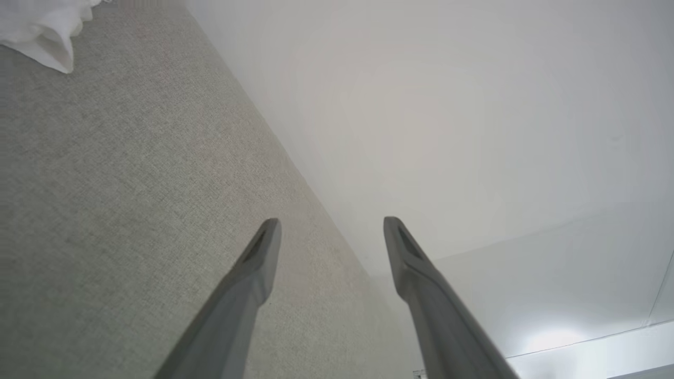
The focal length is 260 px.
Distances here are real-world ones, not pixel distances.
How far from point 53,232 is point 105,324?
0.174ft

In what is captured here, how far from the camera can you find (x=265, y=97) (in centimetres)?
51.9

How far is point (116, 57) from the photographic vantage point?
0.187 metres

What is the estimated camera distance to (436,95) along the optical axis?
1.579ft

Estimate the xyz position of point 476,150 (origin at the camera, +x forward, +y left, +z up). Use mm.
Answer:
(533, -290, 62)

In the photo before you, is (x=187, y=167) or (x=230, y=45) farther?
(x=230, y=45)

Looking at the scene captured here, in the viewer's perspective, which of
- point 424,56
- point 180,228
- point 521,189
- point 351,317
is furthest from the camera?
point 521,189

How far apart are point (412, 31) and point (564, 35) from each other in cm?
25.0

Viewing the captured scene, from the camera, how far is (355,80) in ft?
1.580

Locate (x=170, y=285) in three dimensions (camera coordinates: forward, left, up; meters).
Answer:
(0.159, 0.105, -0.066)

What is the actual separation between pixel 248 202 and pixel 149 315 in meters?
0.125

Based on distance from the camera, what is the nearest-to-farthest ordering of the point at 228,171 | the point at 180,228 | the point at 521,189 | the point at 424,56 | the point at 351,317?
1. the point at 180,228
2. the point at 228,171
3. the point at 351,317
4. the point at 424,56
5. the point at 521,189

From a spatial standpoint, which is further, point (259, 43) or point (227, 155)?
point (259, 43)

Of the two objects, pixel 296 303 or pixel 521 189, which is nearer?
pixel 296 303

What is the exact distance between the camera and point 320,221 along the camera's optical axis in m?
0.389

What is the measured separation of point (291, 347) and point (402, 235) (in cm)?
20.3

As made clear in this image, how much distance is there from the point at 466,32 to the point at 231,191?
0.446m

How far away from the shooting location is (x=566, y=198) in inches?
21.84

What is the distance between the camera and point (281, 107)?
1.729ft

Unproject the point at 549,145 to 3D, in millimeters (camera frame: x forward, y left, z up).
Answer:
(502, -424, 71)

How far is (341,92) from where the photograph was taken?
1.630 ft

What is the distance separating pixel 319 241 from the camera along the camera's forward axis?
355 mm

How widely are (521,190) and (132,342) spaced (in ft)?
2.221
